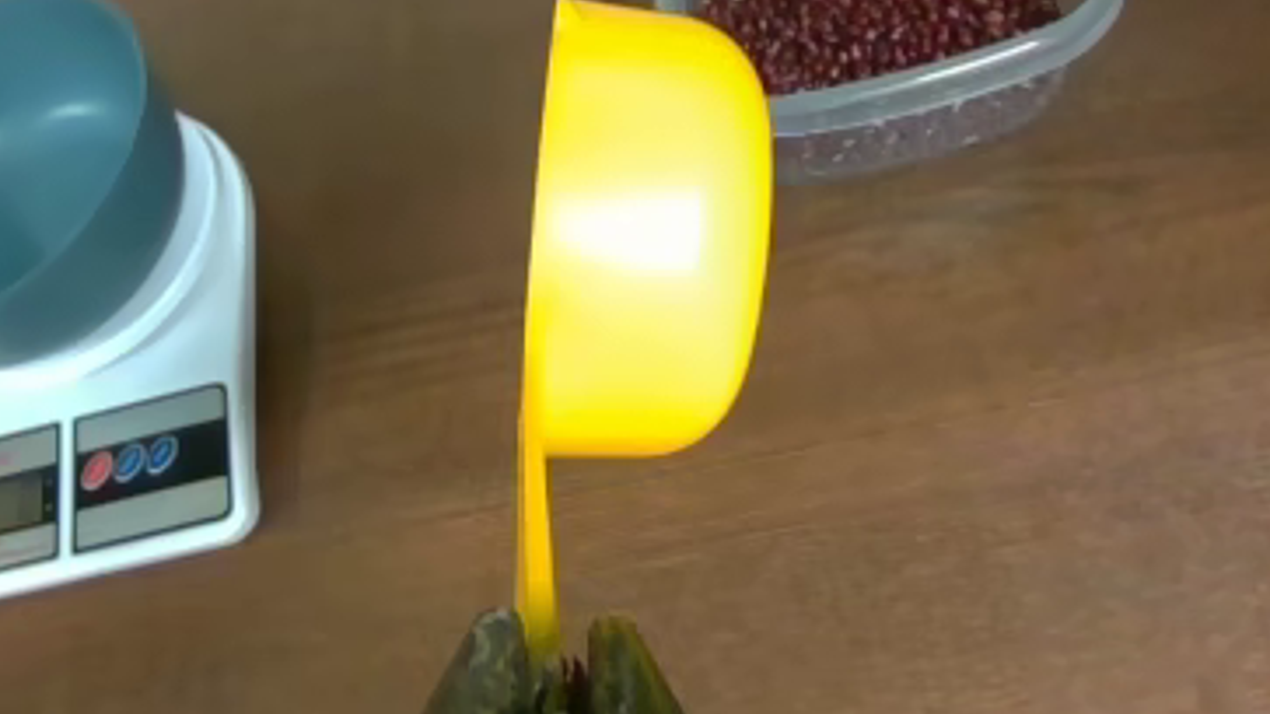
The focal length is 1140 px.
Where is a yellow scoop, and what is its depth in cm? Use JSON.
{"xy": [655, 180], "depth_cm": 12.6}
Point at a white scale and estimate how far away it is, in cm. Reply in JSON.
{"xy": [78, 453], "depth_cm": 45.6}
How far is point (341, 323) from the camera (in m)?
0.483
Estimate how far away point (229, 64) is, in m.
0.581
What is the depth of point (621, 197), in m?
0.125
